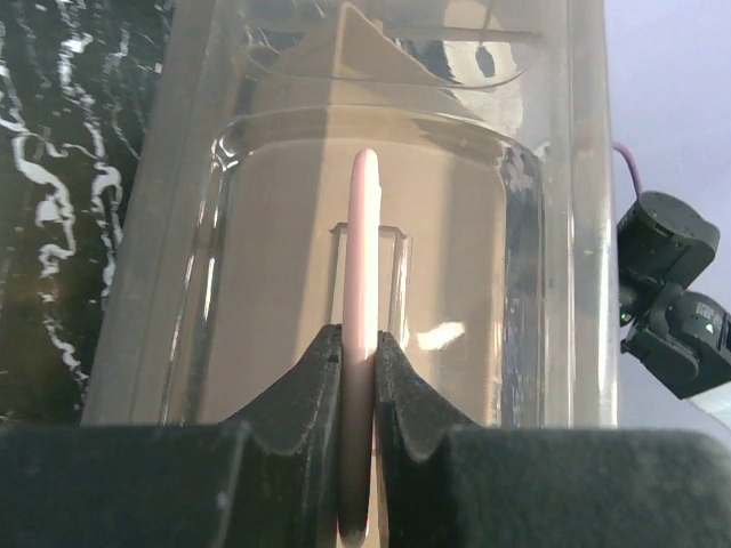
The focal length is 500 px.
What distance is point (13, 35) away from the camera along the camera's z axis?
33.8 centimetres

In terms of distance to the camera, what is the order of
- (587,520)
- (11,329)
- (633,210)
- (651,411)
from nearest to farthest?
(587,520)
(11,329)
(633,210)
(651,411)

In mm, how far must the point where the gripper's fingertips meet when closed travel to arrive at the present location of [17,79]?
339

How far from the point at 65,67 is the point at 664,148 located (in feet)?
2.55

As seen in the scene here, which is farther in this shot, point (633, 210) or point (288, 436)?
point (633, 210)

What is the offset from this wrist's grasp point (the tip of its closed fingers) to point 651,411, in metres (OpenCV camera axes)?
(0.482, 0.211, 0.669)

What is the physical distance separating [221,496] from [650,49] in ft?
2.93

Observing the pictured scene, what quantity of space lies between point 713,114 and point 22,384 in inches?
34.05

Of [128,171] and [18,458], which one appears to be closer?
[18,458]

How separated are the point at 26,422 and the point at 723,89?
882mm

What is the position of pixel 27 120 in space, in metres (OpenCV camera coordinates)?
(-0.233, -0.106, 0.338)

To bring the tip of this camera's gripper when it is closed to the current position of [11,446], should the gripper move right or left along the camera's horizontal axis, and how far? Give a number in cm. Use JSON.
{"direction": "left", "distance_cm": 2.1}

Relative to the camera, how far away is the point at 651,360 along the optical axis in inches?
15.86

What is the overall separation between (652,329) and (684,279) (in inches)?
1.89

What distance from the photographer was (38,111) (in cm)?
34.3

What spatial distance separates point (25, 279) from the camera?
1.068ft

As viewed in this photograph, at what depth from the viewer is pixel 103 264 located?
362mm

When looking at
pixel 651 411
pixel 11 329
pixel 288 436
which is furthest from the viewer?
pixel 651 411

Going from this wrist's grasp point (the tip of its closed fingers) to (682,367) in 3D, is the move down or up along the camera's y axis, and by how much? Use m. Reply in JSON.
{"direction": "down", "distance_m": 0.055}

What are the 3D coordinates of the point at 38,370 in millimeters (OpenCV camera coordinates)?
(-218, 64, 325)

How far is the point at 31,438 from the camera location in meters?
0.03

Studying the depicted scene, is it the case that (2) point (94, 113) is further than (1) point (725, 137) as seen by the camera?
No

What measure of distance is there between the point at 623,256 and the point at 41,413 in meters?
0.44

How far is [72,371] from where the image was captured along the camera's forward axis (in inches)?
13.32

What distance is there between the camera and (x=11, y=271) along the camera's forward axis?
1.052ft

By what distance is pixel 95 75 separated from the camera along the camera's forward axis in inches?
14.72

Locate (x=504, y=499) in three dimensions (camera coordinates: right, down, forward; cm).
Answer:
(0.9, 1.4, 3.0)
